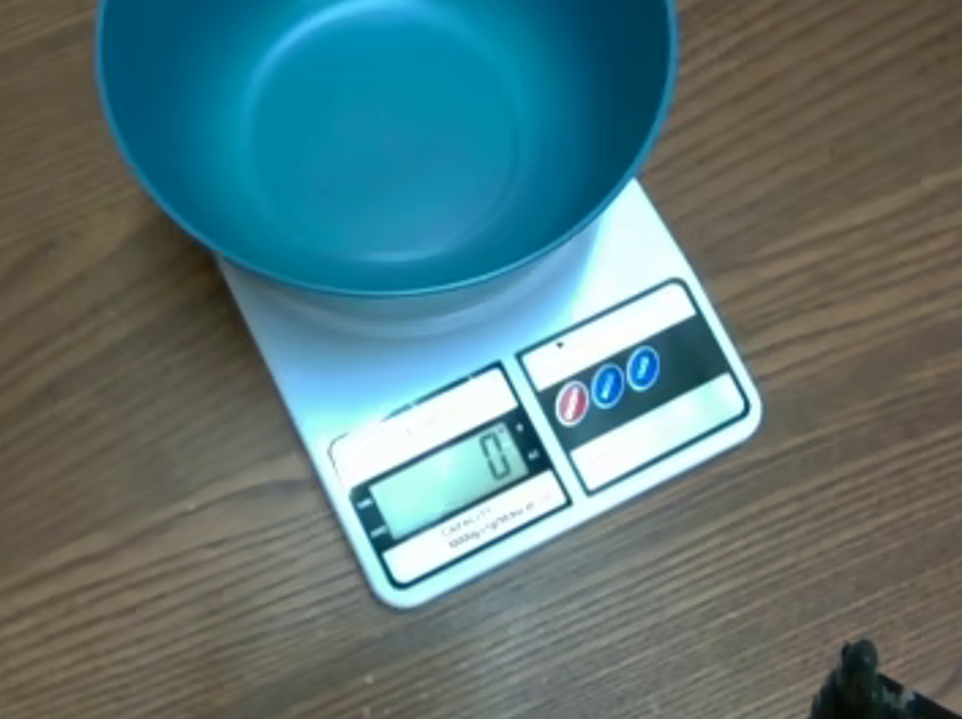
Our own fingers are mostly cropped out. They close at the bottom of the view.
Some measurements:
To get my fingers lined up with the display, which way and how far do I move sideways? Estimate: 0.9 inches to the right.
Sideways, where's the blue bowl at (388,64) compared to the fingertips? My estimate is 0.2 inches to the left.
Sideways move to line up with the white scale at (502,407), please. It comes to 1.4 inches to the right.
What is the projected distance from the fingertips to the blue bowl along the approach direction? 10.7 inches more.
Distance from the jaw tips to the display along the approach axis? Still 7.6 inches.
Give the along-axis distance from the fingertip plane to the white scale. I'd say 8.1 inches.
